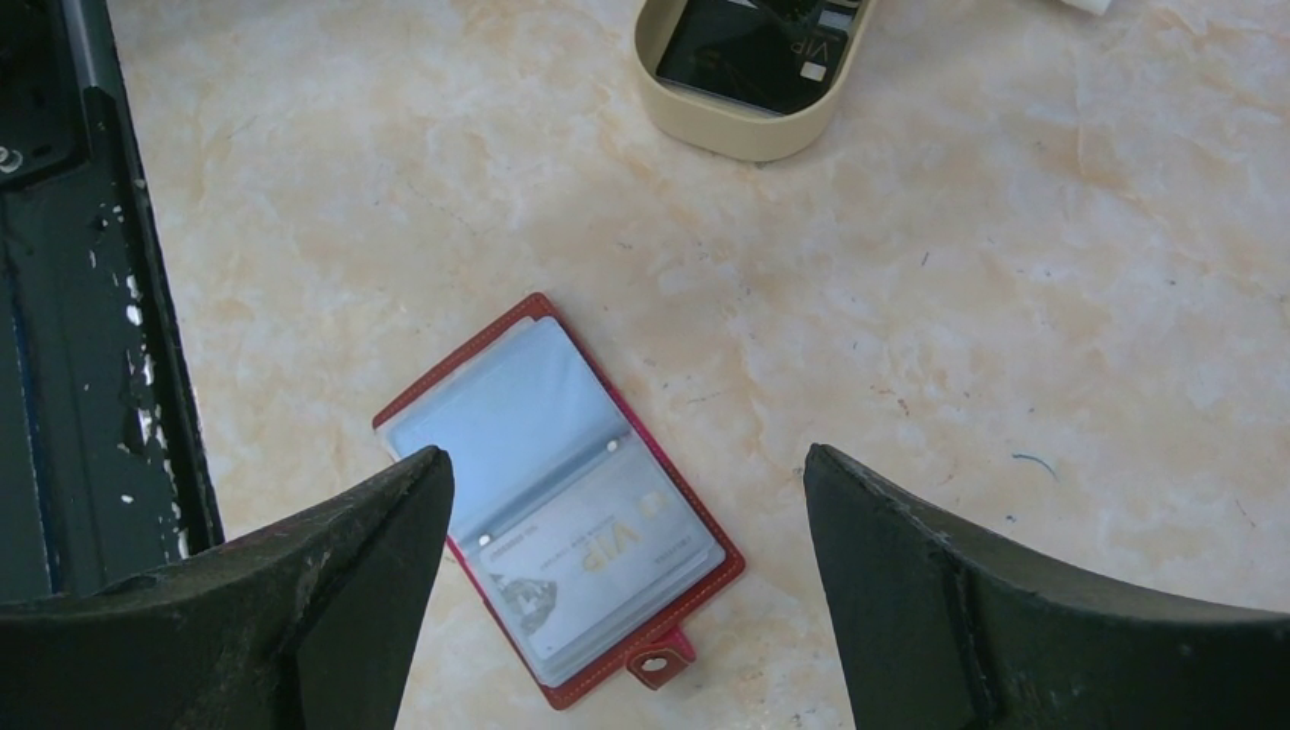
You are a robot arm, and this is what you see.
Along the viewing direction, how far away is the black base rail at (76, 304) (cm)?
approximately 34.1 cm
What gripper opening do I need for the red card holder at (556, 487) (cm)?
approximately 10.1 cm
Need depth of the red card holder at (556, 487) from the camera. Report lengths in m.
approximately 0.291 m
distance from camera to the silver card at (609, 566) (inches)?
approximately 11.0 in
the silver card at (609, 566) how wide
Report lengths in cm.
approximately 5.5 cm
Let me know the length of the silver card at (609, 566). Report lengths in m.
approximately 0.092 m
